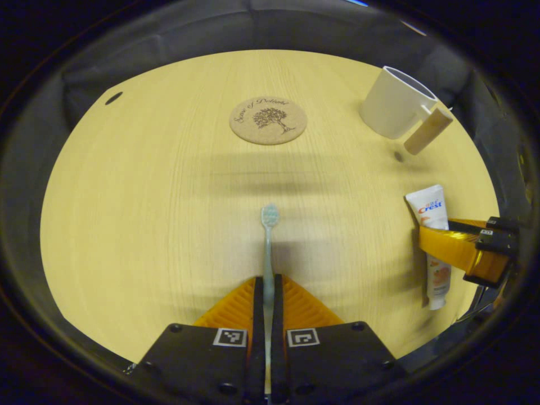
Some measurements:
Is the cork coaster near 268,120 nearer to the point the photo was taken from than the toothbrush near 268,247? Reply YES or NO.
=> NO
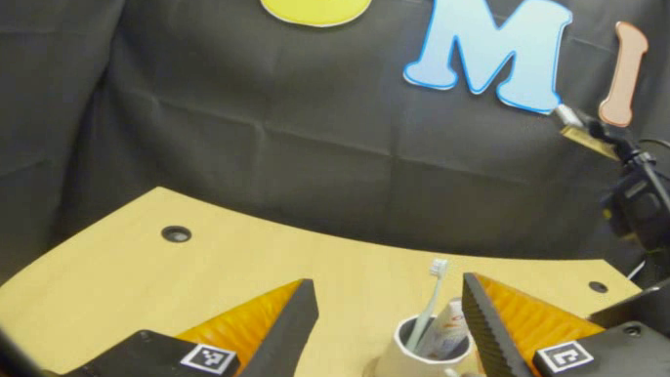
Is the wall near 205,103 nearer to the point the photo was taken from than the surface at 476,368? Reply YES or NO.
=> NO
